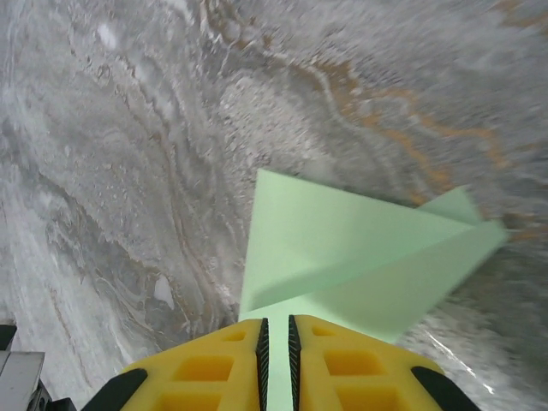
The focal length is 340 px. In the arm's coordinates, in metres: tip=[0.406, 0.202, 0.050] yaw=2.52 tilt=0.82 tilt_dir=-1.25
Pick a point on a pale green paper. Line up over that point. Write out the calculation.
Pale green paper: pixel (356, 261)
Spot straight below the gripper: (341, 303)
Error right in the picture ≈ 0.007 m
Error up in the picture ≈ 0.016 m
Picture right, in the arm's axes = (cos(yaw), sin(yaw)) = (cos(2.52), sin(2.52)) = (-0.813, 0.582)
Picture up, in the arm's axes = (-sin(yaw), cos(yaw)) = (-0.582, -0.813)
Move = error right × picture right + error up × picture up = 0.007 × (-0.813, 0.582) + 0.016 × (-0.582, -0.813) = (-0.015, -0.009) m
Goal = tip + move = (0.406, 0.202) + (-0.015, -0.009) = (0.391, 0.193) m
Length of the move = √((-0.015)² + (-0.009)²) = 0.017 m
Lined up to begin with (within 0.02 m)? 0.017 < 0.02, so yes
